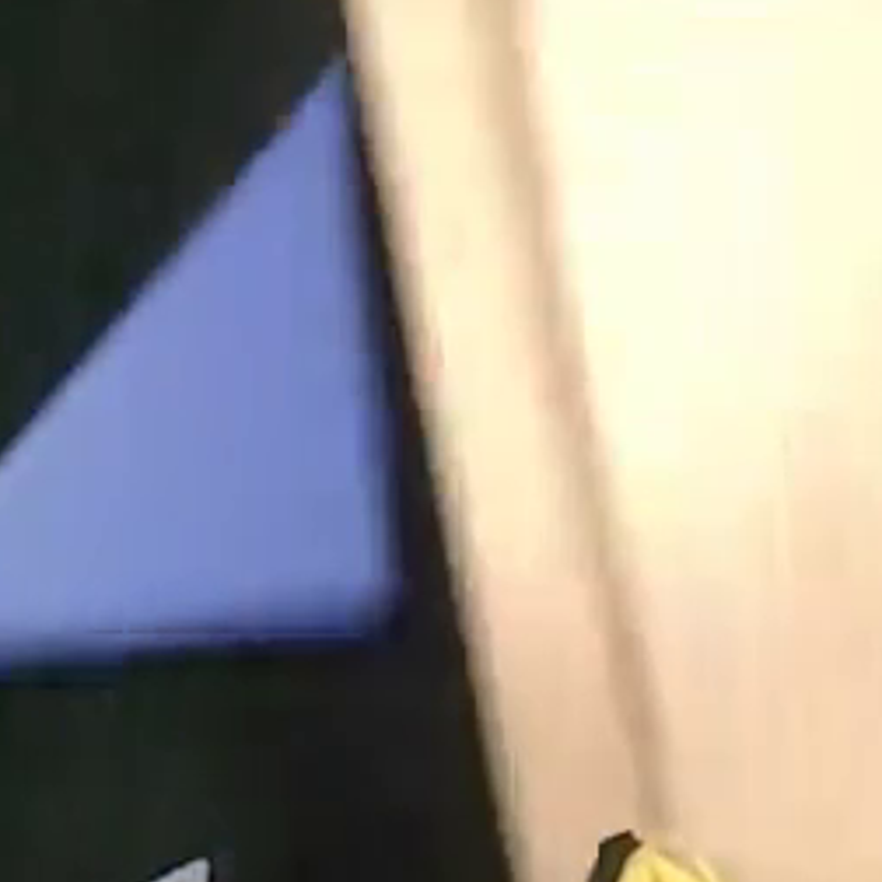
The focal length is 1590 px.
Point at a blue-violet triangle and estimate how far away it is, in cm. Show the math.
Location: (190, 463)
Edge pixels: (85, 358), (390, 615)
Size in the image = √((390 − 85)² + (615 − 358)²) = 399 px
Real size ≈ 3.4 cm
Depth = focal length × real size / size in the image = 1590 × 3.4 / 399 = 13.5 cm
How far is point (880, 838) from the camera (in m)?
0.136
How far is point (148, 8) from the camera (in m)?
0.146
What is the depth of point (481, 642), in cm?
13.8
